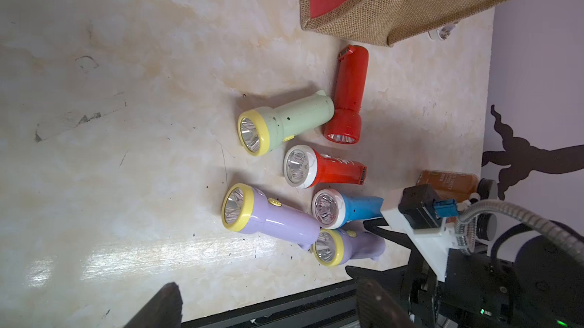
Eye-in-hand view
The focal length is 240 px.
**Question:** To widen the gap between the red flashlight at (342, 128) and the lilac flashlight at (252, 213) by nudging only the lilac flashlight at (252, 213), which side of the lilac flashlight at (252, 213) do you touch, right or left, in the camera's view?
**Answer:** right

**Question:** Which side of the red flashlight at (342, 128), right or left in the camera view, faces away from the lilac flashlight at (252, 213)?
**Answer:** right

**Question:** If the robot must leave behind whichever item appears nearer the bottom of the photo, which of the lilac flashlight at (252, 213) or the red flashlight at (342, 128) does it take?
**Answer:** the red flashlight

